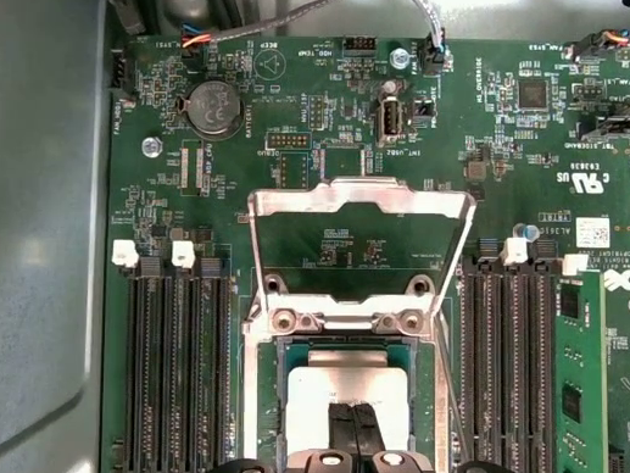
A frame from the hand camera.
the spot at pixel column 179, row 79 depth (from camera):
18.4 cm.
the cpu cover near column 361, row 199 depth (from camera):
12.9 cm.
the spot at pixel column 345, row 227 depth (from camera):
18.3 cm.
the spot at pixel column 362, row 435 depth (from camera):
12.6 cm.
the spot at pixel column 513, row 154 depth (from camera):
18.4 cm.
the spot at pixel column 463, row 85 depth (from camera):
18.4 cm.
